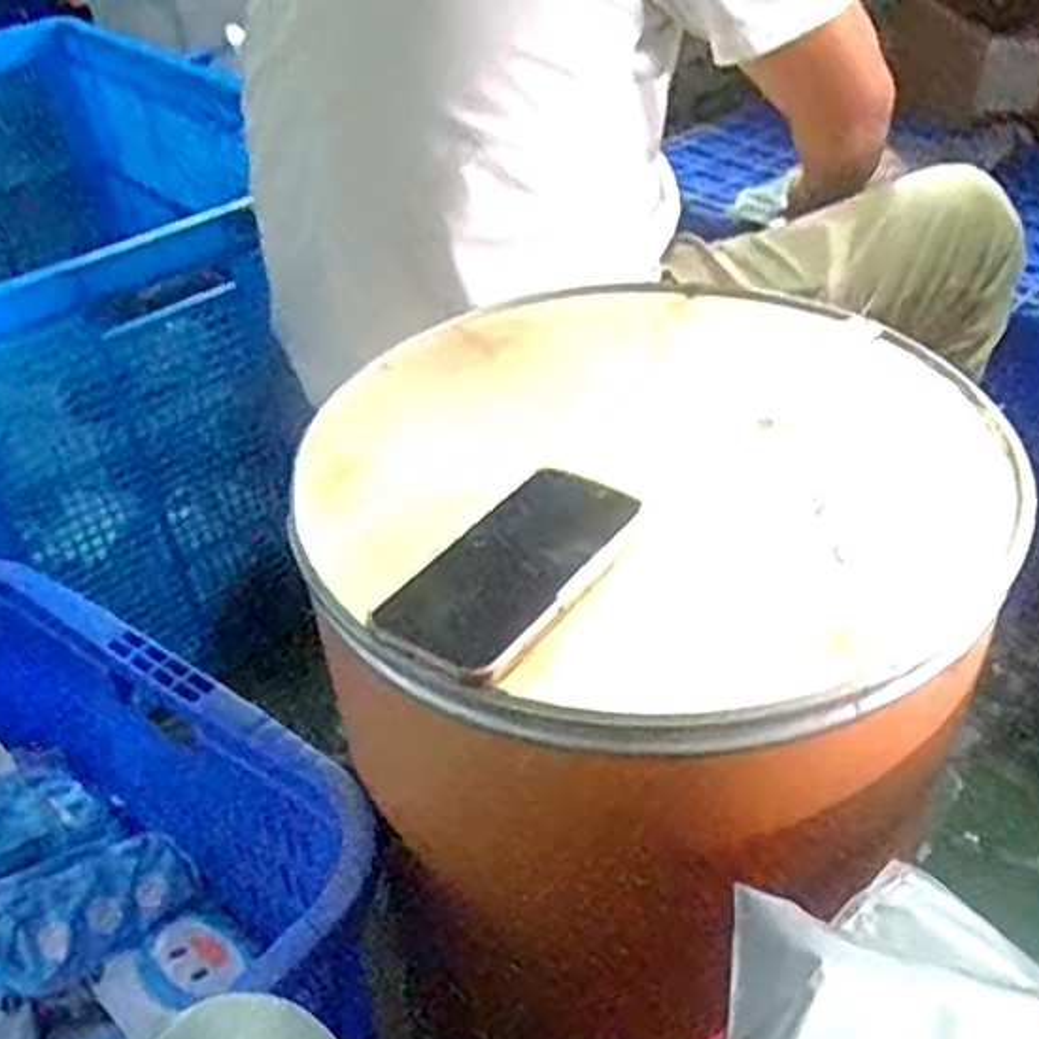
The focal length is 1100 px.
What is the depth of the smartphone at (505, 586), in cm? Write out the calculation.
Edge pixels: (421, 653), (615, 488)
True size parallel to the image plane ≈ 12.7 cm
Size in pixels = √((615 − 421)² + (653 − 488)²) = 255 px
Distance from the camera = focal length × true size ÷ size in pixels = 1100 × 12.7 ÷ 255 = 54.8 cm
